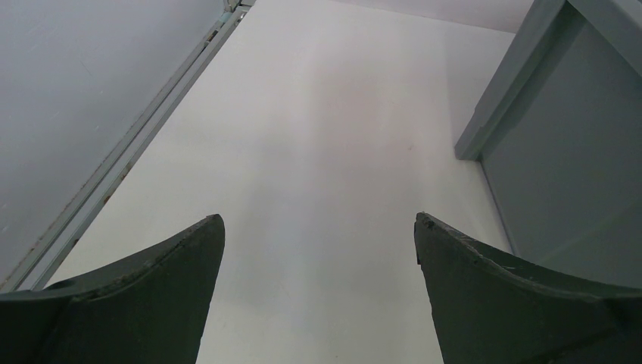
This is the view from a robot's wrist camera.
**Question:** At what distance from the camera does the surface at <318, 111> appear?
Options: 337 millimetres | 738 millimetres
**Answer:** 337 millimetres

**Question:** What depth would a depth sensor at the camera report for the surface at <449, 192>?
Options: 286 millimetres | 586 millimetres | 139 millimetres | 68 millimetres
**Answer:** 286 millimetres

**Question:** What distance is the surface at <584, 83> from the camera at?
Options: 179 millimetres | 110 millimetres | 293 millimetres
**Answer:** 179 millimetres

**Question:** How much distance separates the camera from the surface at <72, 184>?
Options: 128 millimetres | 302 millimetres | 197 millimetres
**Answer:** 302 millimetres

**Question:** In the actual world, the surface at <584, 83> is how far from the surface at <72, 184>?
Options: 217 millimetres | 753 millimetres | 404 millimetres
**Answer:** 404 millimetres

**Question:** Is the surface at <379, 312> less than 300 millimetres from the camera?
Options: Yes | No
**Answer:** Yes

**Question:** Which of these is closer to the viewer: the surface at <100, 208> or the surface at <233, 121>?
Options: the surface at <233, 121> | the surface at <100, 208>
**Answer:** the surface at <100, 208>

